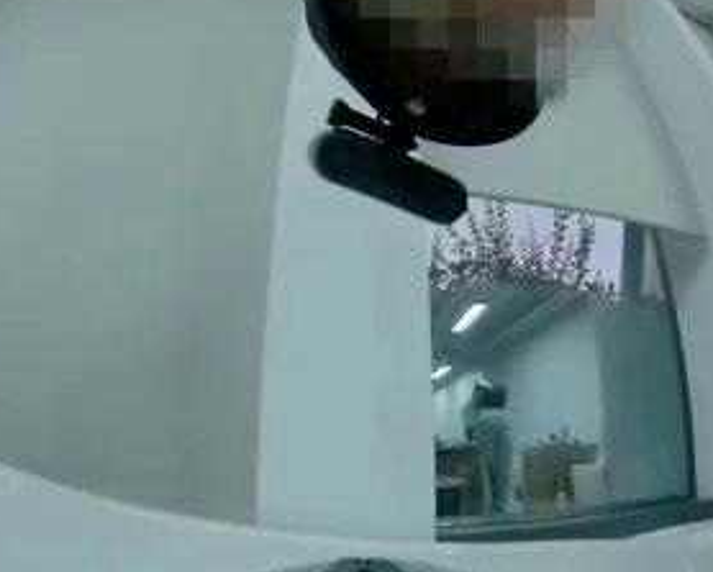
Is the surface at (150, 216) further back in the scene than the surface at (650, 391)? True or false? False.
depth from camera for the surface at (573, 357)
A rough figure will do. Somewhere near 915 millimetres.
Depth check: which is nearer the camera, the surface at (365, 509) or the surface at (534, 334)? It looks like the surface at (365, 509) is nearer.
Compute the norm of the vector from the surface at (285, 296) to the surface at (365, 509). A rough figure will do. 266 millimetres
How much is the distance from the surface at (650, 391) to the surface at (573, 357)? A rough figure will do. Best guess: 248 millimetres.
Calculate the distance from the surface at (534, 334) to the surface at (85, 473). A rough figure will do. Just about 1011 millimetres.
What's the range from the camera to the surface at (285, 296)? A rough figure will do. It's 469 millimetres away.
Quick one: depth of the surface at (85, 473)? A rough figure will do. It's roughly 503 millimetres from the lens.
